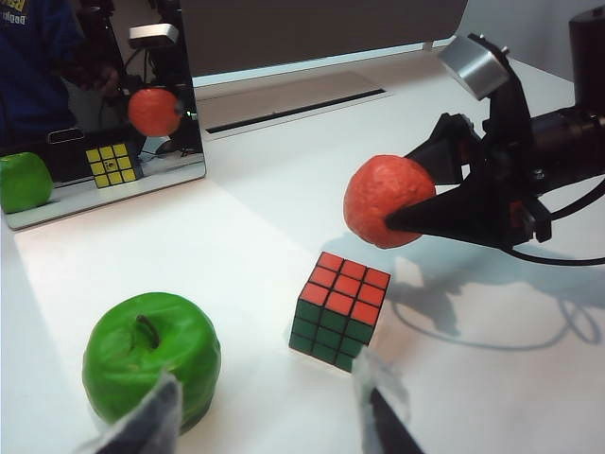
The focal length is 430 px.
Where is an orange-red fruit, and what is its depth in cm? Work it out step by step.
Location: (389, 183)
Opposite edges: (372, 242), (402, 158)
Size in the image = √((402 - 372)² + (242 - 158)²) = 89 px
Actual size ≈ 7.0 cm
Depth = focal length × actual size / size in the image = 430 × 7.0 / 89 = 33.8 cm
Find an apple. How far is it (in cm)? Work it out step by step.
Location: (154, 333)
Opposite edges: (85, 352), (219, 367)
Size in the image = √((219 - 85)² + (367 - 352)²) = 135 px
Actual size ≈ 7.5 cm
Depth = focal length × actual size / size in the image = 430 × 7.5 / 135 = 23.9 cm
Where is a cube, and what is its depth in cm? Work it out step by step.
Location: (341, 298)
Opposite edges: (320, 358), (354, 262)
Size in the image = √((354 - 320)² + (358 - 262)²) = 102 px
Actual size ≈ 7.7 cm
Depth = focal length × actual size / size in the image = 430 × 7.7 / 102 = 32.5 cm
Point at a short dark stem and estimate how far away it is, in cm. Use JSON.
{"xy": [142, 319], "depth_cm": 24.3}
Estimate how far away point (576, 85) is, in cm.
31.3
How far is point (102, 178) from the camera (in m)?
0.422
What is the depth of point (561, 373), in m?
0.357
